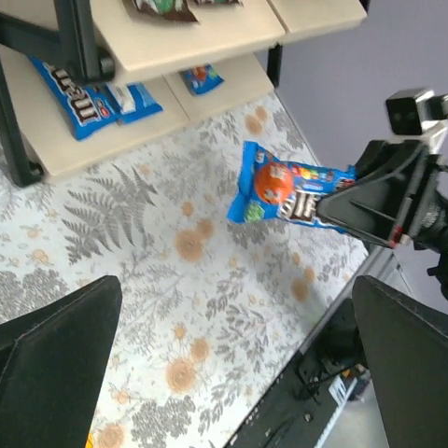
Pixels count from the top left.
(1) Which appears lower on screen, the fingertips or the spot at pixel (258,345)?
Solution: The spot at pixel (258,345) is lower in the shot.
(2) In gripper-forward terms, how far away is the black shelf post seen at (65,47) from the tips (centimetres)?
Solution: Along the gripper's pointing direction, the black shelf post seen at (65,47) lies ahead of the fingertips by 19.2 centimetres.
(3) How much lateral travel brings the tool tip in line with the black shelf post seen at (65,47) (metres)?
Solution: To line the gripper up with the black shelf post seen at (65,47), it needs to move 0.122 metres to the left.
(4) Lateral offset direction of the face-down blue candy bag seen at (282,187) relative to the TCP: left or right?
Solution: Measured against the claw, the face-down blue candy bag seen at (282,187) lies right.
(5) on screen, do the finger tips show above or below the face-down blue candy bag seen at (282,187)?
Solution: In the 2D image, the finger tips are below the face-down blue candy bag seen at (282,187).
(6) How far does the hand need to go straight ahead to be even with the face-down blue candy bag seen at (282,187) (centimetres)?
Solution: Only counting the approach direction, the face-down blue candy bag seen at (282,187) is forward of the fingertip plane by 14.5 centimetres.
